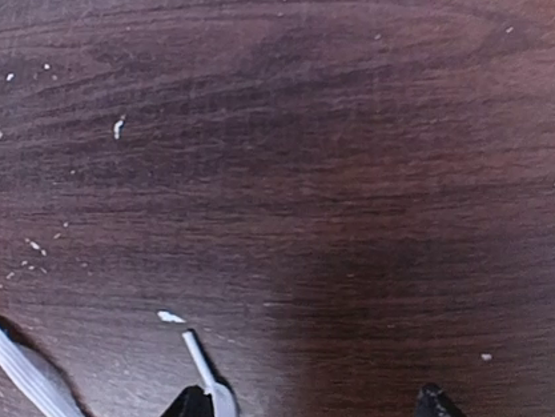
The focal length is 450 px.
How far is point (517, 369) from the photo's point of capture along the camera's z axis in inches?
4.83

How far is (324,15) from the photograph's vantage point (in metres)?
0.146

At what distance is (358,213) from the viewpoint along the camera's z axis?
0.450 feet

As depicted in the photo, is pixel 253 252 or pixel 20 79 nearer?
pixel 253 252

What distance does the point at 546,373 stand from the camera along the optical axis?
12.1 centimetres

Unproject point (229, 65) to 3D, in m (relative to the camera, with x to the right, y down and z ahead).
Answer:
(-0.017, -0.049, 0.150)

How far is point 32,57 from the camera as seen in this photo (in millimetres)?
167

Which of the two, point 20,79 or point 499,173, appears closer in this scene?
point 499,173

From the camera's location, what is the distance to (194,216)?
146mm

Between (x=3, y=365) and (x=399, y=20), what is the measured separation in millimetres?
190

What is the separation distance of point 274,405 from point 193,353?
0.101ft

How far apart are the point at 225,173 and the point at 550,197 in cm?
10.6

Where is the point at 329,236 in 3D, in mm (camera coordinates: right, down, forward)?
(16, 9, 138)

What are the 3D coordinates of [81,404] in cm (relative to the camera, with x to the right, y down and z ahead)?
(-7.2, 7.3, 14.7)

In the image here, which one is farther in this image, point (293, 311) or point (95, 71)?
point (95, 71)

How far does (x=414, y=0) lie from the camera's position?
0.461 feet

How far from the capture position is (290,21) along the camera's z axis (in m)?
0.148

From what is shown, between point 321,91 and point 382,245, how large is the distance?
53mm

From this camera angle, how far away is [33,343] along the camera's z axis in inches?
6.01

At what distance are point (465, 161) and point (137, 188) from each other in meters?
0.109

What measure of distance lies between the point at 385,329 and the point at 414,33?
97 mm
